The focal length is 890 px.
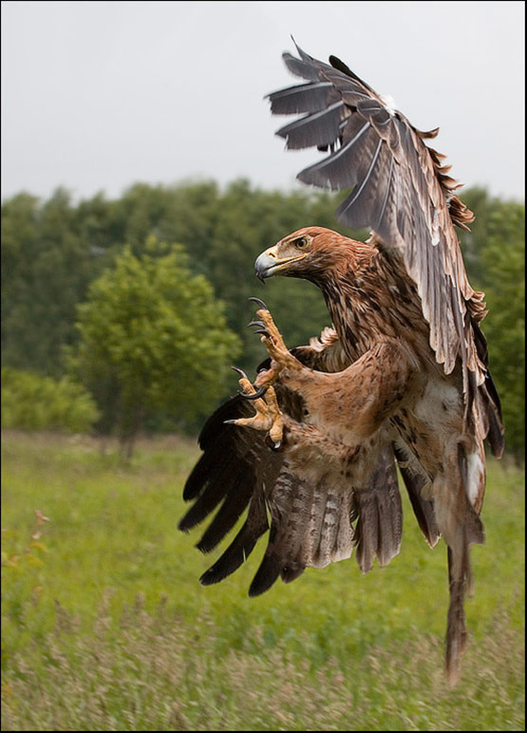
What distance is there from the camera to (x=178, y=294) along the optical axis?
61.6 ft

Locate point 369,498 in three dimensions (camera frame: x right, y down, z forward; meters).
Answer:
(0.29, 0.36, 2.43)

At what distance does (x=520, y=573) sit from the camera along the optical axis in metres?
10.4

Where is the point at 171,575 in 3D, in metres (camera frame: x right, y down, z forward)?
(-1.05, 2.38, 10.16)

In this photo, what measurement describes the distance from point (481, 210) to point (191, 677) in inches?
850

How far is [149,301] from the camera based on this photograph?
1869 cm

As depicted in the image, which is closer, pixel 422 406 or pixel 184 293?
pixel 422 406

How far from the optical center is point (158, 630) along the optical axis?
23.3 ft

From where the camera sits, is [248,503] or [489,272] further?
[489,272]

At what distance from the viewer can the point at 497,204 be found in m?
25.6

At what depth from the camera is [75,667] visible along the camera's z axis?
6621 millimetres

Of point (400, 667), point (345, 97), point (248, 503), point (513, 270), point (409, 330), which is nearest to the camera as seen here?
point (345, 97)

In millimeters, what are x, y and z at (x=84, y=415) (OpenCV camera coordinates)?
(-3926, 1070, 19578)

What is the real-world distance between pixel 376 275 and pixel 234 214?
2262 centimetres

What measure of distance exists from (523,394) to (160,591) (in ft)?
31.9

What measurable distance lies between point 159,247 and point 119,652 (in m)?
16.1

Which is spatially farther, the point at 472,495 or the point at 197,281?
the point at 197,281

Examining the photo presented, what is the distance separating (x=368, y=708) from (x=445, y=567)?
16.2 ft

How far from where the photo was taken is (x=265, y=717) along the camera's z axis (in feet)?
19.2

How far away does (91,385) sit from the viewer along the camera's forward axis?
65.4 feet

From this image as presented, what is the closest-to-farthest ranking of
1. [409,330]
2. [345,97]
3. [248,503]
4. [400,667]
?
[345,97], [409,330], [248,503], [400,667]

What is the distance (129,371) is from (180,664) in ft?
40.8

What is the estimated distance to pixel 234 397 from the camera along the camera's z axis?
2.59 meters
